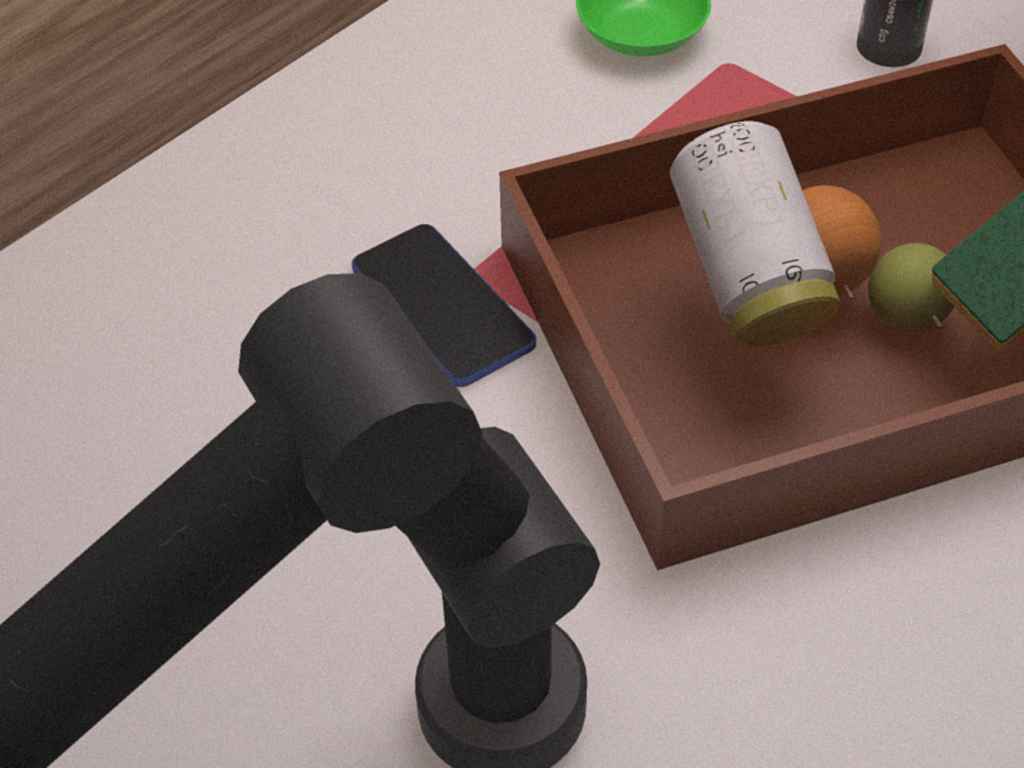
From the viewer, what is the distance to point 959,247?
1.077 metres

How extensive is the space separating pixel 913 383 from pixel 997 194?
203mm

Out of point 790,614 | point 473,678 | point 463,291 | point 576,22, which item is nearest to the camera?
point 473,678

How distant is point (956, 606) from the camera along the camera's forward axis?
1014mm

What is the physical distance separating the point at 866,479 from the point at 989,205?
0.303 meters

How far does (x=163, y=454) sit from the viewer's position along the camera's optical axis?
1100 mm

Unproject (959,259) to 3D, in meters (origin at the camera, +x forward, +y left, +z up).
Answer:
(1.076, -0.291, 0.081)

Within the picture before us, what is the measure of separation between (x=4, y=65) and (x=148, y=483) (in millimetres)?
412

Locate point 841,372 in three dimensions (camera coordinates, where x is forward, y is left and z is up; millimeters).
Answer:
(1130, -225, 8)

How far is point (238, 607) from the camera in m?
1.023

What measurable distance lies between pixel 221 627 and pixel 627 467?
0.885ft

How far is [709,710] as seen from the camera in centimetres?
97.2

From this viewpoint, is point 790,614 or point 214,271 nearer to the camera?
point 790,614

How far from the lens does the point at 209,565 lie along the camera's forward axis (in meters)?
0.674

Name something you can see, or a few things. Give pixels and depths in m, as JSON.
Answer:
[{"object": "bowl", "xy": [643, 23], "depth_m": 1.371}, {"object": "jar", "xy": [755, 234], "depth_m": 1.039}]

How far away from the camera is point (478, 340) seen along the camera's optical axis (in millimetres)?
1148

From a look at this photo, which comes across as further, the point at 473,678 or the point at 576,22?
the point at 576,22

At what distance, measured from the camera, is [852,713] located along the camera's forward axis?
969 millimetres
